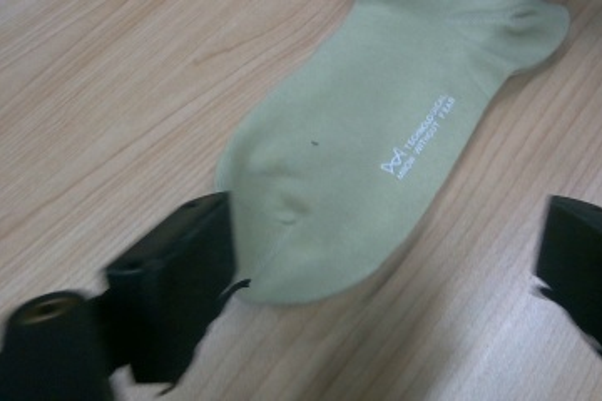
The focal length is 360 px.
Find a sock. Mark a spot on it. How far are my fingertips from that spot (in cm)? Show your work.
Where the fingertips would meet: pixel (383, 224), depth ≈ 11.4 cm
Sock: pixel (343, 149), depth ≈ 15.2 cm
Ahead = object depth - fingertip depth = 15.2 - 11.4 = 3.8 cm
Right of the fingertips ≈ -1.4 cm
Down from the fingertips ≈ -2.9 cm
Total distance = √(ahead² + right² + down²) = √(3.8² + (-1.4)² + (-2.9)²) = 5.0 cm
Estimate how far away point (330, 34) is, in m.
0.176
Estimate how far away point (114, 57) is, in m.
0.168
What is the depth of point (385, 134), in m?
0.157
